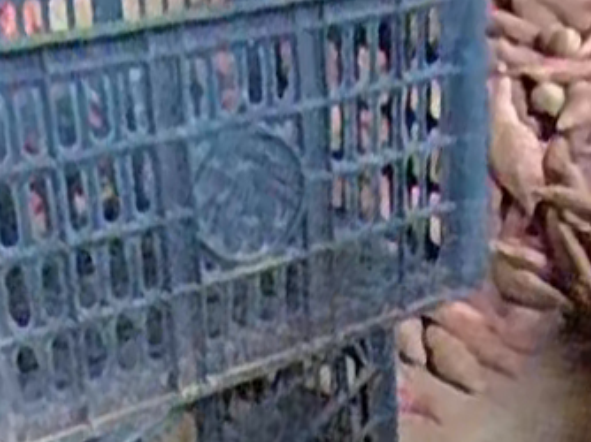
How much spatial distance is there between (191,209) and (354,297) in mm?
218

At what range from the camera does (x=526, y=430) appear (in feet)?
4.951

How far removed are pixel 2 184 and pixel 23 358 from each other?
0.422ft

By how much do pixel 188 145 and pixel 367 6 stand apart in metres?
0.203

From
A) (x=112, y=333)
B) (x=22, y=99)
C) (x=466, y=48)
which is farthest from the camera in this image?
(x=466, y=48)

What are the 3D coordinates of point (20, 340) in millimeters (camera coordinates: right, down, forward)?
(-191, 83, 861)

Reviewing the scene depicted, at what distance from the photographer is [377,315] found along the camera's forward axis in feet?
3.620

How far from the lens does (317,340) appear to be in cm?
104.2

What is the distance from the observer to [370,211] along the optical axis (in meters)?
1.075

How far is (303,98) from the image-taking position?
0.964 meters

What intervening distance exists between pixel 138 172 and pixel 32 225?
0.089m

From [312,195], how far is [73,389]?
0.255 meters

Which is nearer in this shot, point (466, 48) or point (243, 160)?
point (243, 160)

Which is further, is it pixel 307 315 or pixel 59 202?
pixel 307 315

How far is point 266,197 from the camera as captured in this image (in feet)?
3.210

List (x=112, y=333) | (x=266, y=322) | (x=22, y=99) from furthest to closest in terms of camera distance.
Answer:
(x=266, y=322)
(x=112, y=333)
(x=22, y=99)

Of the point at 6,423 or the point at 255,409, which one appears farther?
the point at 255,409

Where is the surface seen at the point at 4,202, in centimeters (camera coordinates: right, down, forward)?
(-19.2, -1.2, 82.3)

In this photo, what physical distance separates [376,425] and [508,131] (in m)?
0.853

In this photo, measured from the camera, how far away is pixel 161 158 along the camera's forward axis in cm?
89.6

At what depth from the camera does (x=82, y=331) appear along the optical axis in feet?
2.932

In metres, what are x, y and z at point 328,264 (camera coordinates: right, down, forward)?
(0.028, 0.037, 1.051)

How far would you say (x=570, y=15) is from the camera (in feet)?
8.031
